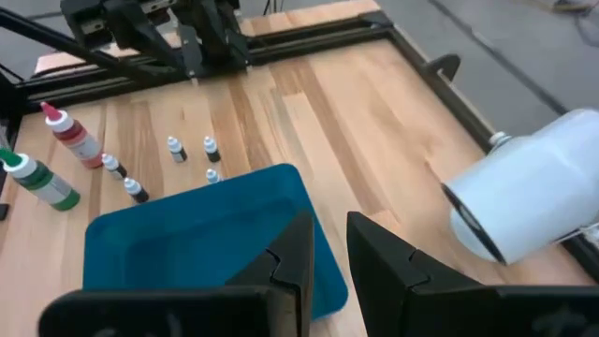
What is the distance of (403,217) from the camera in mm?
415

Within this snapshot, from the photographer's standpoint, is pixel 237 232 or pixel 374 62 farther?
pixel 374 62

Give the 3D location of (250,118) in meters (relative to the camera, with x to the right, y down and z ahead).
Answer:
(-0.086, -0.090, 0.526)

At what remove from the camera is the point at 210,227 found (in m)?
0.409

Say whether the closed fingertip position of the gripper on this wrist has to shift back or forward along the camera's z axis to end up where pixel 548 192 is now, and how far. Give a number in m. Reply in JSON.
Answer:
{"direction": "forward", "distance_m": 0.163}

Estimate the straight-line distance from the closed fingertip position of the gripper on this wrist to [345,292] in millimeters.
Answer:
216

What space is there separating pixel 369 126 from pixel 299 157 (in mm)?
134

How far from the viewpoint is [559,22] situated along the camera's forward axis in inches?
91.29

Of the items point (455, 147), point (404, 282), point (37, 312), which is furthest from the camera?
point (455, 147)

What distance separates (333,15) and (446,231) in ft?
1.779

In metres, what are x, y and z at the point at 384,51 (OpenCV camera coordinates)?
(0.175, -0.249, 0.632)

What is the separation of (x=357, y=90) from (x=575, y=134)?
34.2 centimetres

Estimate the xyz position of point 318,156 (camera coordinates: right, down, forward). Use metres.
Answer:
(0.028, -0.021, 0.476)

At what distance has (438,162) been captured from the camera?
468 millimetres

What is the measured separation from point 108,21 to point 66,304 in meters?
0.350

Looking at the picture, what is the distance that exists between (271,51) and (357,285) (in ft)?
1.938

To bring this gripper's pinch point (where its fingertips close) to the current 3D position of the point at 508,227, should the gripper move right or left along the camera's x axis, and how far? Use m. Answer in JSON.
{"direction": "right", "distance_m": 0.185}

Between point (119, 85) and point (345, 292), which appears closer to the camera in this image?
point (345, 292)

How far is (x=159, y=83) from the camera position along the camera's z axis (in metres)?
0.577

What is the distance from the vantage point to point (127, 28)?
30.6cm

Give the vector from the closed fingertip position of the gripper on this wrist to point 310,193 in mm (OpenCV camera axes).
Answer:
(4, 14, 329)

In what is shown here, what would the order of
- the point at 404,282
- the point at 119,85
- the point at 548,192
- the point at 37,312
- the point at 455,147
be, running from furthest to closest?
the point at 119,85 → the point at 455,147 → the point at 37,312 → the point at 548,192 → the point at 404,282

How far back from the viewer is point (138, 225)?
37.3cm

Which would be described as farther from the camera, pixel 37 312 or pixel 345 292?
pixel 37 312

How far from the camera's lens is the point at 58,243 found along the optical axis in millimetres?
397

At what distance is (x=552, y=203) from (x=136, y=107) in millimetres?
608

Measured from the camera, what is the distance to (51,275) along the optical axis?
37.3cm
